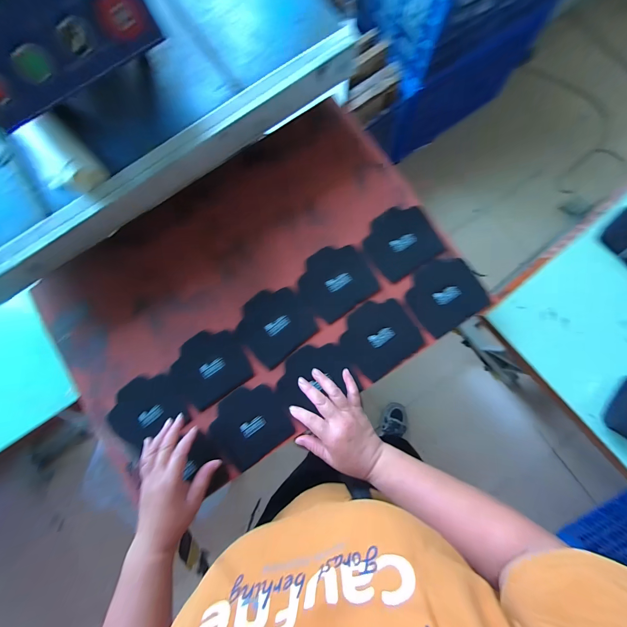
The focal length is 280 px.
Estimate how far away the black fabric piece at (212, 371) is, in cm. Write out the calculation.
Endpoints: (179, 386), (239, 344)
Real size ≈ 13.0 cm
Size in the image = sqrt((239 - 179)^2 + (386 - 344)^2) = 73 px
Distance = focal length * real size / size in the image = 280 * 13.0 / 73 = 49.9 cm
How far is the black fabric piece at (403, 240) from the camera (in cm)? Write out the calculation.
Endpoints: (370, 258), (429, 220)
Real size ≈ 12.7 cm
Size in the image = sqrt((429 - 370)^2 + (258 - 220)^2) = 70 px
Distance = focal length * real size / size in the image = 280 * 12.7 / 70 = 50.8 cm
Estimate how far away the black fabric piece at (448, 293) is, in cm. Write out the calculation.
Endpoints: (413, 313), (474, 273)
Real size ≈ 12.7 cm
Size in the image = sqrt((474 - 413)^2 + (313 - 273)^2) = 73 px
Distance = focal length * real size / size in the image = 280 * 12.7 / 73 = 48.7 cm
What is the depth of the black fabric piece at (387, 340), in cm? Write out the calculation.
Endpoints: (348, 358), (407, 314)
Real size ≈ 12.6 cm
Size in the image = sqrt((407 - 348)^2 + (358 - 314)^2) = 74 px
Distance = focal length * real size / size in the image = 280 * 12.6 / 74 = 47.7 cm
